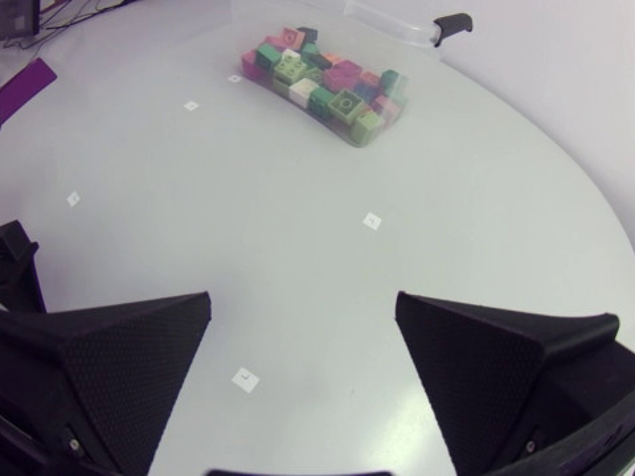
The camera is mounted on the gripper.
> What's the range from the camera to the spot at pixel 77,50?
Roughly 42.1 centimeters.
> Straight-line distance, the spot at pixel 445,266 to the spot at pixel 319,254?
Roughly 13.4 centimeters.
> Give the depth of the spot at pixel 139,434 relative to the camera.
Roughly 5.2 centimeters.
> In this picture, how far from the camera is the spot at pixel 445,266?
Roughly 29.7 centimeters.
> Need to know how much deeper the spot at pixel 136,201 is than the spot at pixel 343,435.
Roughly 6.8 centimeters.
> Distance of the spot at pixel 454,298 from the lens?
Roughly 28.1 centimeters.
